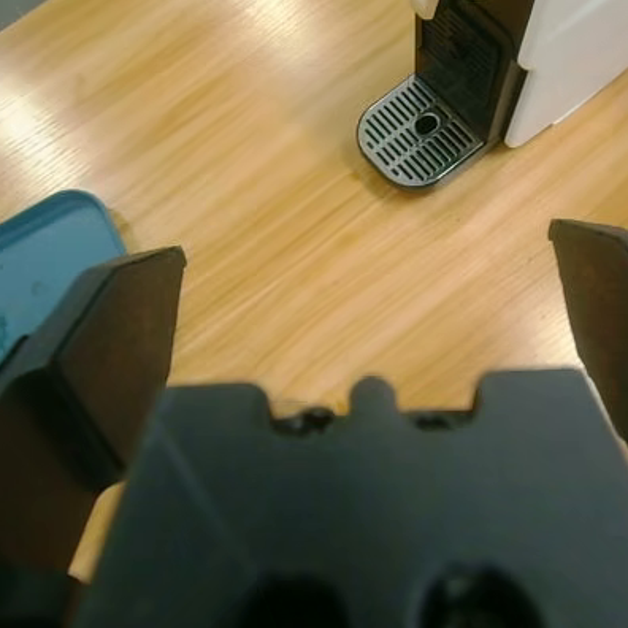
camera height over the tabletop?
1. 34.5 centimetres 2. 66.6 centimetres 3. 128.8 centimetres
1
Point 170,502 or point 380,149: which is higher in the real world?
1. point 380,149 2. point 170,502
2
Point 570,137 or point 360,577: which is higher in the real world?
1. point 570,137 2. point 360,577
2
